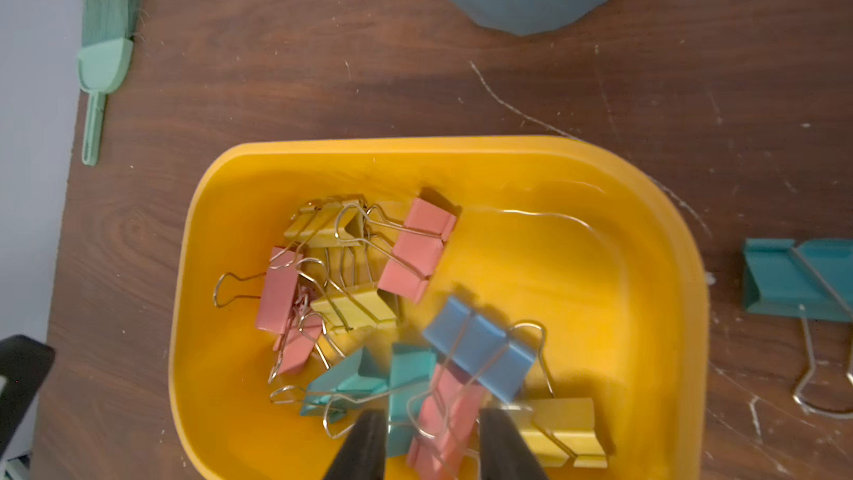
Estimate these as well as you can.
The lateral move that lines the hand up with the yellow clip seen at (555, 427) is 5.9 centimeters to the right.
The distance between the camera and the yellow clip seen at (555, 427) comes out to 15.3 centimeters.
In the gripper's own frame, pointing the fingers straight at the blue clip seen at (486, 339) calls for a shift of 3.3 centimeters to the right and 3.7 centimeters down.
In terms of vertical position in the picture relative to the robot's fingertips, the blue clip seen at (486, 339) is further up.
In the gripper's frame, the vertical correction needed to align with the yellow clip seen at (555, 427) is 5.2 centimeters down.
